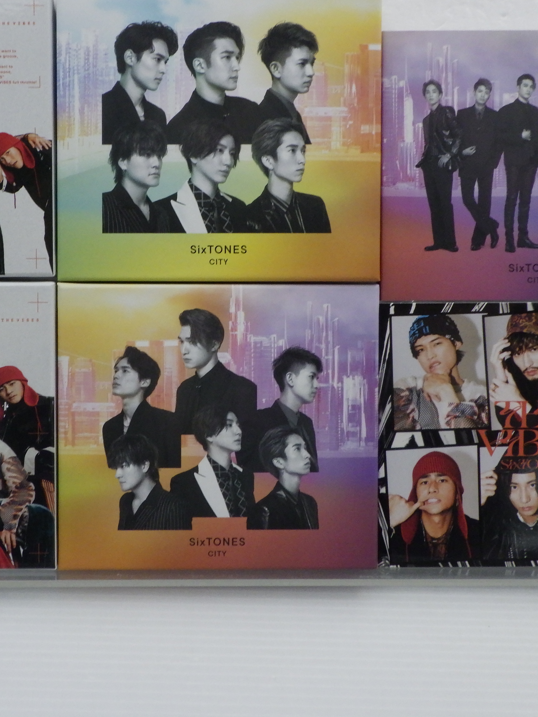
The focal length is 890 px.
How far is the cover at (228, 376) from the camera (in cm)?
42.1
